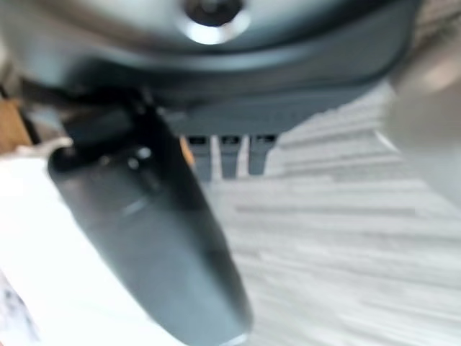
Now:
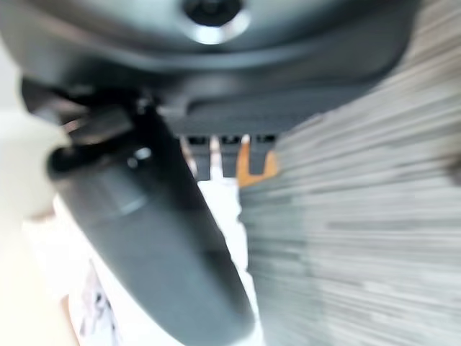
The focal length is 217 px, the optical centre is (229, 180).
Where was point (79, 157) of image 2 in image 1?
on the gripper
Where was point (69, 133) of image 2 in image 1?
on the gripper
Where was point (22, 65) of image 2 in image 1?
on the gripper
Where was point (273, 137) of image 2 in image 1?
on the gripper
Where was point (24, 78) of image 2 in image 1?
on the gripper
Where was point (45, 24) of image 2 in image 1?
on the gripper
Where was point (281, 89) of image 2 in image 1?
on the gripper
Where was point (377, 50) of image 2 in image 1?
on the gripper
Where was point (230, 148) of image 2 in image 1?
on the gripper
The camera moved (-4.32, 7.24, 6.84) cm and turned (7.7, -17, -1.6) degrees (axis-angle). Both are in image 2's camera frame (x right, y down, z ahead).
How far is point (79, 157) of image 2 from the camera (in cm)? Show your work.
In image 1: it moves with the camera, so can't triangulate
Depth by eye ≈ 5.9 cm
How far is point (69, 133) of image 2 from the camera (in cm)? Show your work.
In image 1: it moves with the camera, so can't triangulate
Depth by eye ≈ 5.9 cm
